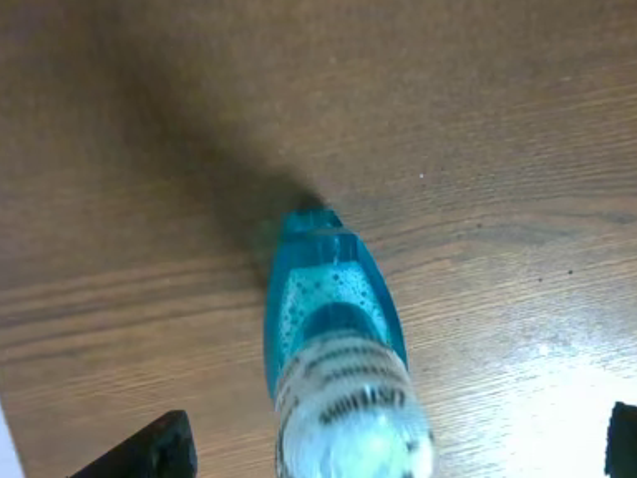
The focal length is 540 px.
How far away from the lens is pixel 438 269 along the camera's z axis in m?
0.275

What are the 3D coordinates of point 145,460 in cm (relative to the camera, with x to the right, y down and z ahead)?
(-2.5, 3.2, 8.1)

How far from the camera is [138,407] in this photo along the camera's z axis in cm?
27.9

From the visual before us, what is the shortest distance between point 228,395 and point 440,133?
171mm

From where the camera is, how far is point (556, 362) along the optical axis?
0.928ft

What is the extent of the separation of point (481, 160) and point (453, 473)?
0.172 m

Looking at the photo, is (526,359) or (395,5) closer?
(395,5)

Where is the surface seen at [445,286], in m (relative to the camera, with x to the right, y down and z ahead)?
(0.066, 0.025, 0.276)

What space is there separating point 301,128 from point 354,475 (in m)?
0.192

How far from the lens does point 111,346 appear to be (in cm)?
27.5

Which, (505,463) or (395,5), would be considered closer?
(395,5)

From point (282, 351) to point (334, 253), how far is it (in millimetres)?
28

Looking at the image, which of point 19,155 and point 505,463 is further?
point 505,463

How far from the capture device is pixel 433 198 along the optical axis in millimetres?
270

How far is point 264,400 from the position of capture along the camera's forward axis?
28.1 centimetres

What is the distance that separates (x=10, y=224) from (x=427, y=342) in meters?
0.209

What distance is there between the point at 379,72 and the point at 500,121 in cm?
6.7

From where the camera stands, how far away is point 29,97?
0.261 m

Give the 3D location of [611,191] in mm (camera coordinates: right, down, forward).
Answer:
(157, -25, 272)

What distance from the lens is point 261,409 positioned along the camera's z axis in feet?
0.922

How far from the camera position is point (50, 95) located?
26.1 cm
